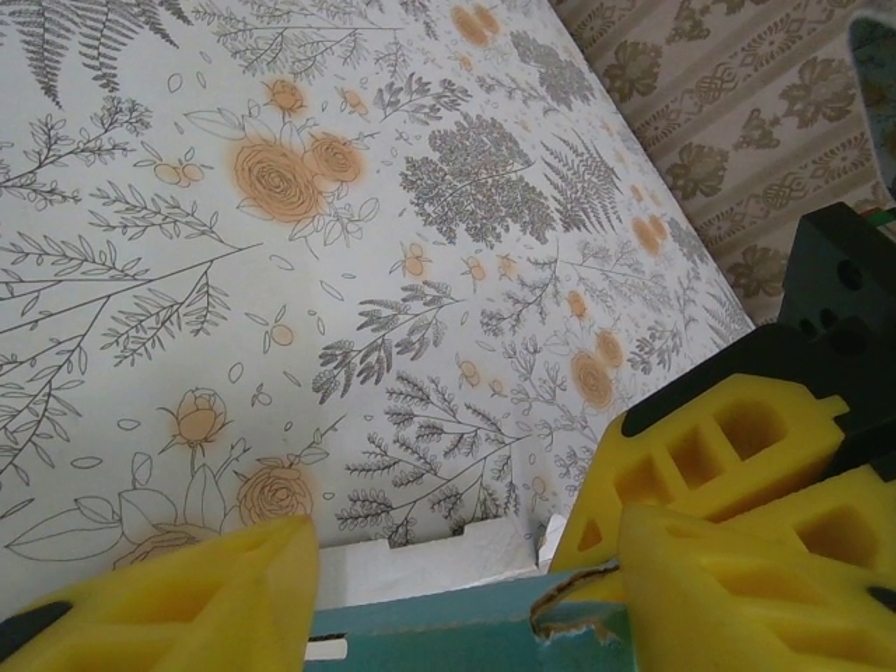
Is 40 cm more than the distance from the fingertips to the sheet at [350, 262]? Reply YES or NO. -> YES
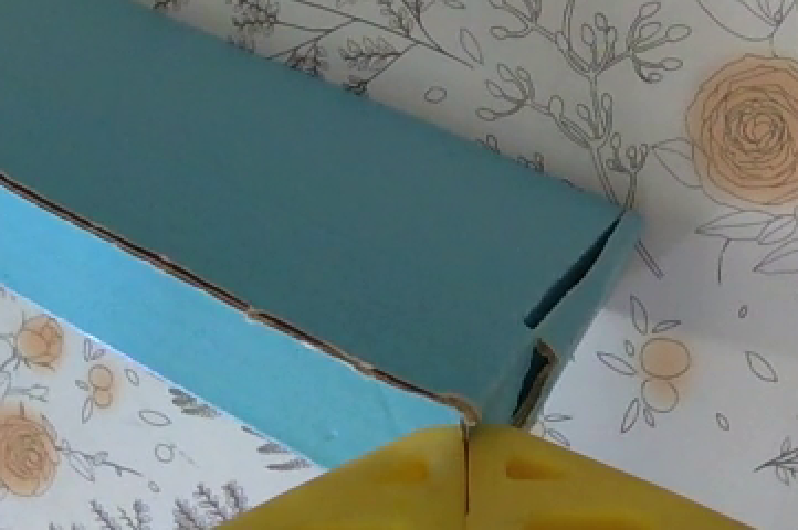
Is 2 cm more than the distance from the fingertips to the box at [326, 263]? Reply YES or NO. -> NO
